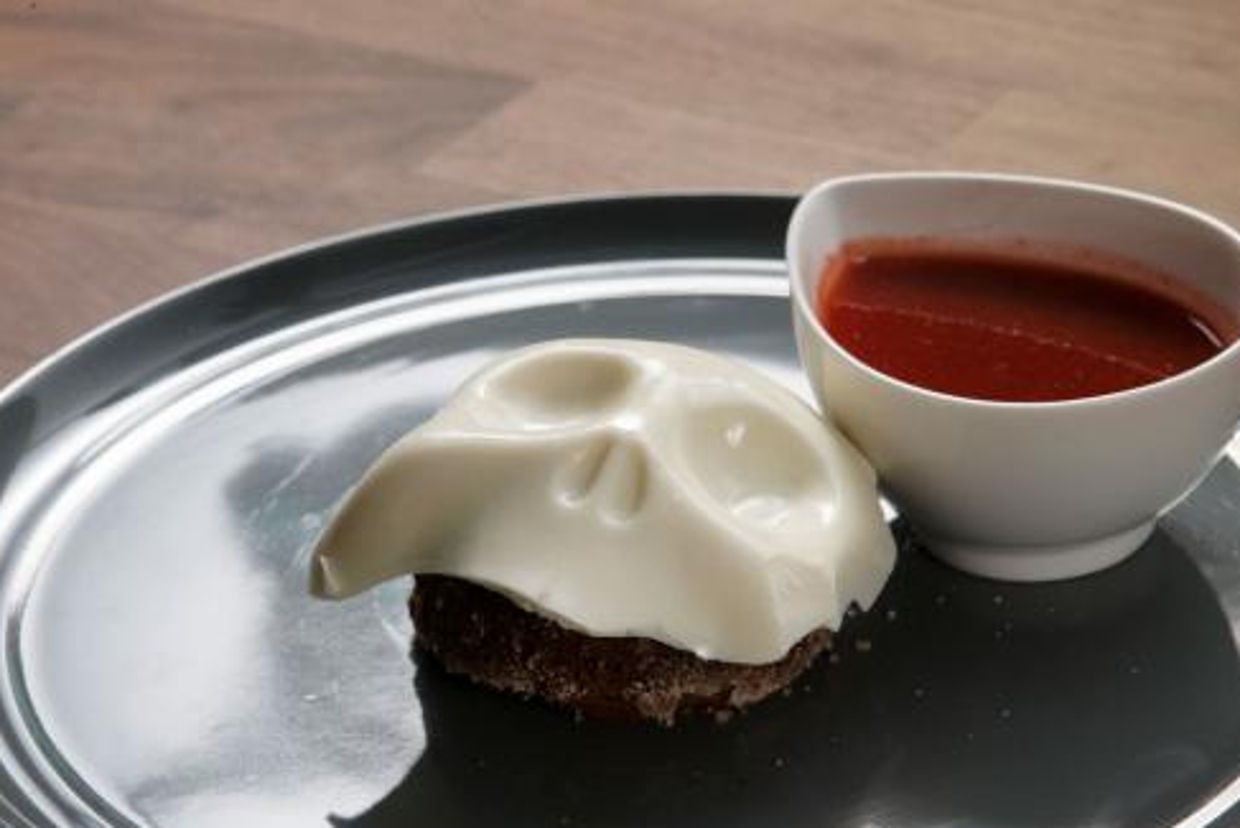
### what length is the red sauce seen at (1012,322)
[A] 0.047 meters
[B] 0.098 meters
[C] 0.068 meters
[C] 0.068 meters

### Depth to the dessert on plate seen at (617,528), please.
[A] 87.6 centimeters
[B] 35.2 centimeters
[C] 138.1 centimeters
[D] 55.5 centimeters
[D] 55.5 centimeters

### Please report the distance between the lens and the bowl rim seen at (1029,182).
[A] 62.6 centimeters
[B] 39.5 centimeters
[A] 62.6 centimeters

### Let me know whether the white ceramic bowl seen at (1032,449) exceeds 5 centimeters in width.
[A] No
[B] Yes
[B] Yes

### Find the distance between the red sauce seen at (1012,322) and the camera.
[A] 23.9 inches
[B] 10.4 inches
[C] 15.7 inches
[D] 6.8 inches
[A] 23.9 inches

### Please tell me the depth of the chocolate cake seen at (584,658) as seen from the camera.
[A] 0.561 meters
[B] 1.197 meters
[A] 0.561 meters

